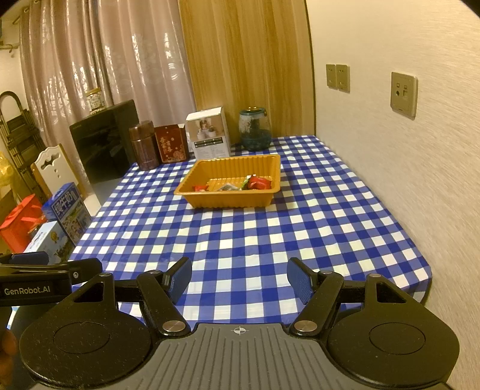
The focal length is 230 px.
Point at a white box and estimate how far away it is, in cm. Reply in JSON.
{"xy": [205, 126], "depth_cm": 77.3}
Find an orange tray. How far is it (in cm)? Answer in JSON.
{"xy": [214, 174], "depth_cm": 72.0}
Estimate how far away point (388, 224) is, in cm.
44.0
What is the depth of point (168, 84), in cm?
150.2
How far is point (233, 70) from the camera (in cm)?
77.1
